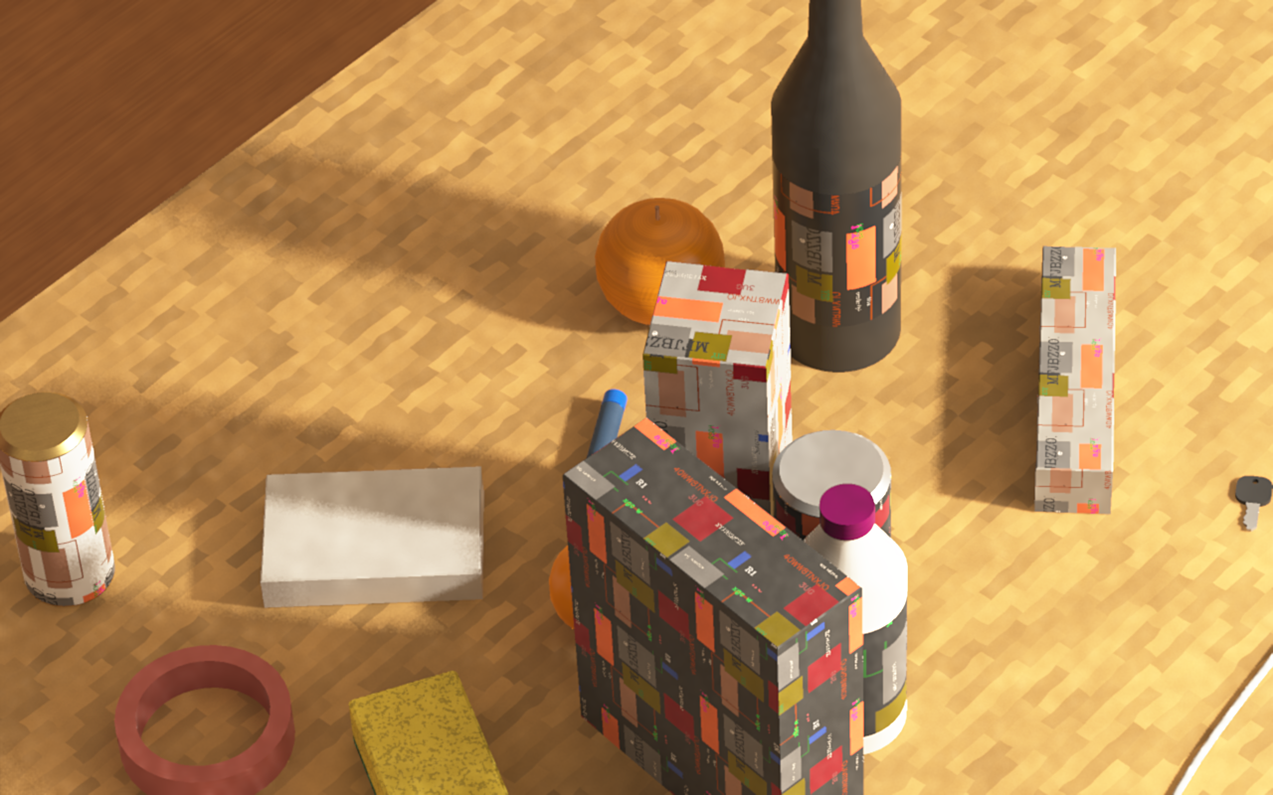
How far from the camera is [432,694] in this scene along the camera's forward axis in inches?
100.03

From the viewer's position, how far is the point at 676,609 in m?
2.400

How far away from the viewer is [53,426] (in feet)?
8.391

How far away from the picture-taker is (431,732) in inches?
99.28

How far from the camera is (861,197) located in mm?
2641

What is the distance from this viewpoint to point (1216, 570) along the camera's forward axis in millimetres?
2626

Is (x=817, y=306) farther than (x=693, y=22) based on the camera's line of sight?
No

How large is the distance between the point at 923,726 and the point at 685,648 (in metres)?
0.201

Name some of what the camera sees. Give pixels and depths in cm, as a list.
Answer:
- box (709, 629): 238.2 cm

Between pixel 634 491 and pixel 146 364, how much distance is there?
47.5 centimetres

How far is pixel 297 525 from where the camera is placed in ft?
8.684

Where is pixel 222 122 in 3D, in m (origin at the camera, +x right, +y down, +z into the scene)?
(-0.359, -0.239, 3.946)

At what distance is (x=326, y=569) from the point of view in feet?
8.604

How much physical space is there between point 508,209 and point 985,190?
299 millimetres

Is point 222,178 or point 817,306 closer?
point 817,306

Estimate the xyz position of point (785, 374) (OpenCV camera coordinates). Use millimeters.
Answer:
(84, -13, 2567)

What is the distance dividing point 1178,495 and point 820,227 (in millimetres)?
262

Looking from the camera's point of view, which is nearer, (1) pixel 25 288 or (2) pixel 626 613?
(2) pixel 626 613
